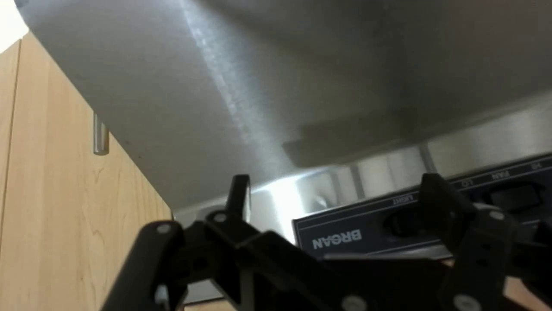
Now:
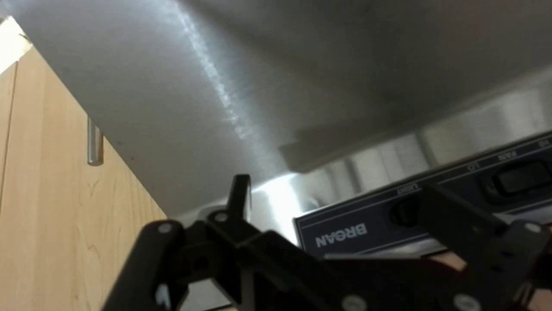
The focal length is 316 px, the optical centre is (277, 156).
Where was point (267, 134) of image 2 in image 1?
[271, 141]
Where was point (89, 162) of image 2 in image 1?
[94, 152]
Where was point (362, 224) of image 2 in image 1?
[357, 230]
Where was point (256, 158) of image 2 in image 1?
[259, 161]
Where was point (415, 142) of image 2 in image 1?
[417, 154]
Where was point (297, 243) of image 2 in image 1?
[296, 244]
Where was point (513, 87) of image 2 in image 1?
[513, 108]
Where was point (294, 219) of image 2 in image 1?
[293, 221]
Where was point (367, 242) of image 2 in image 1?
[361, 247]
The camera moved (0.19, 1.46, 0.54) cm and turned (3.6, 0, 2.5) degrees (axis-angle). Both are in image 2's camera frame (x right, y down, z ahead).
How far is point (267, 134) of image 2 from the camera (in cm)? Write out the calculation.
Same point in image 1: (271, 141)
Lens distortion: small
Corrected for the turn = (271, 141) rotated by (-3.6, 0, -2.5) degrees = (271, 161)
Parallax in y = 161 − 134 = 27 px
Pixels from centre = 161 − 156 = 5 px
Depth = (focal length × move down − pixels from centre × move ahead) / parallax = (316 × 1.46 − 5 × 0.54) / 27 = (461.36 − 2.7) / 27 = 458.66 / 27 = 17.0 cm
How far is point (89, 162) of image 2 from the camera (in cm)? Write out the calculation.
Same point in image 1: (94, 152)
Lens distortion: small
Corrected for the turn = (94, 152) rotated by (-3.6, 0, -2.5) degrees = (94, 180)
Parallax in y = 180 − 162 = 18 px
Pixels from centre = 180 − 156 = 24 px
Depth = (focal length × move down − pixels from centre × move ahead) / parallax = (316 × 1.46 − 24 × 0.54) / 18 = (461.36 − 12.96) / 18 = 448.4 / 18 = 24.9 cm
